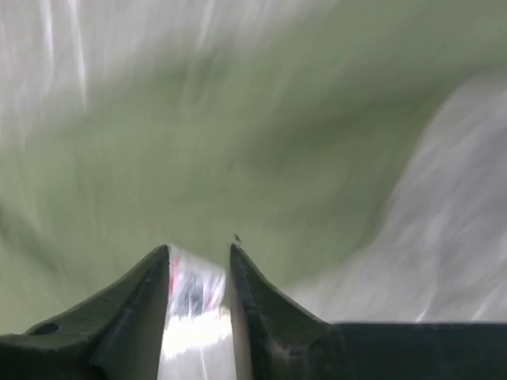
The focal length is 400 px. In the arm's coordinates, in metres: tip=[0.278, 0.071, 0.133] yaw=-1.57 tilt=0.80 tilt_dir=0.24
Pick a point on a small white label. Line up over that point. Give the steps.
Small white label: pixel (189, 290)
Where the gripper would land: (250, 216)
Offset right in the image ~ -0.042 m
Offset up in the image ~ -0.054 m
Image right, in the arm's axes = (cos(yaw), sin(yaw)) = (cos(-1.57), sin(-1.57)) = (0.001, -1.000)
Image up, in the arm's axes = (-sin(yaw), cos(yaw)) = (1.000, 0.001)
Move = offset right * image right + offset up * image up = -0.042 * (0.001, -1.000) + (-0.054) * (1.000, 0.001) = (-0.054, 0.042) m
Goal = tip + move = (0.278, 0.071) + (-0.054, 0.042) = (0.224, 0.113) m
Distance to move = sqrt((-0.054)**2 + 0.042**2) = 0.068 m
Already lined up (within 0.02 m)? 0.068 >= 0.02, so no
